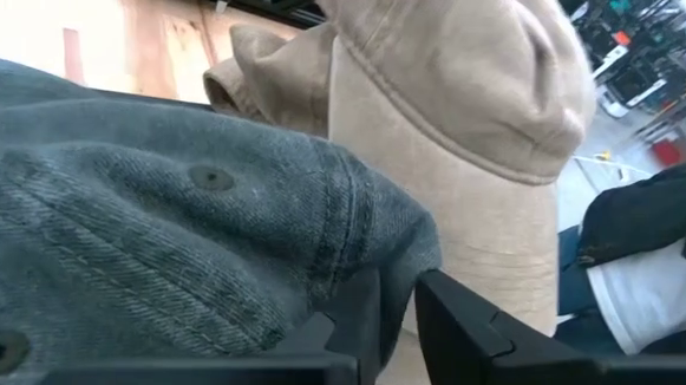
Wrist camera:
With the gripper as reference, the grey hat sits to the left.
